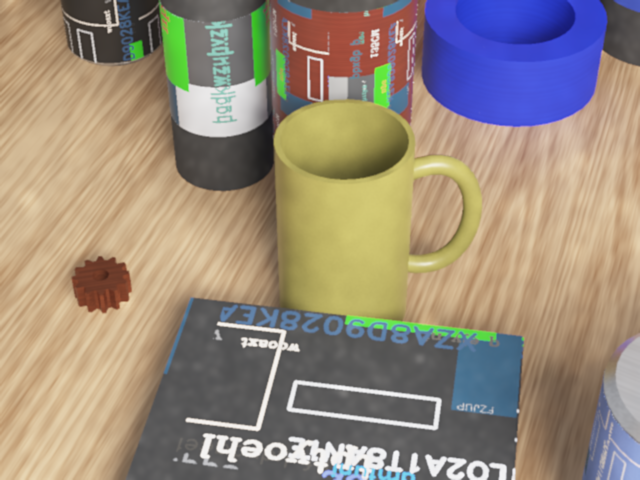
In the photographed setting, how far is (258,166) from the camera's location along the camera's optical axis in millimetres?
746

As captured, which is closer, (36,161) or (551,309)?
(551,309)

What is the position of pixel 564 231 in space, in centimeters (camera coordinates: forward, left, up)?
(71.8, -13.9, 0.5)

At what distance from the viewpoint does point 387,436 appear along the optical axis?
0.57 meters

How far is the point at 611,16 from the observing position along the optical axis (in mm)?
839

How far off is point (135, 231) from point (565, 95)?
0.28m

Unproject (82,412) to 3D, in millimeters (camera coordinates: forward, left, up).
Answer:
(618, 116, -84)

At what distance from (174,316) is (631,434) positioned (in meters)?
0.28

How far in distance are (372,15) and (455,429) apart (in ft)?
0.66

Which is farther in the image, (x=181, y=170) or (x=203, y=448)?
(x=181, y=170)

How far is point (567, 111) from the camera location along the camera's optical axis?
79.8 centimetres

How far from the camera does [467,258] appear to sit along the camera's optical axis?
0.70 m

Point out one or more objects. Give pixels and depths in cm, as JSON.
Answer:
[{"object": "mug", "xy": [357, 218], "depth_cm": 59.1}]

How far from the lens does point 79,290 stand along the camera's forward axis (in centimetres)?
66.6

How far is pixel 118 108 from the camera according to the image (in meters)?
0.81

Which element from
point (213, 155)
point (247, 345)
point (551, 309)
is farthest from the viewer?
point (213, 155)

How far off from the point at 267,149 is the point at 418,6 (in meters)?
0.22

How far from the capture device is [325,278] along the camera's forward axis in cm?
61.7
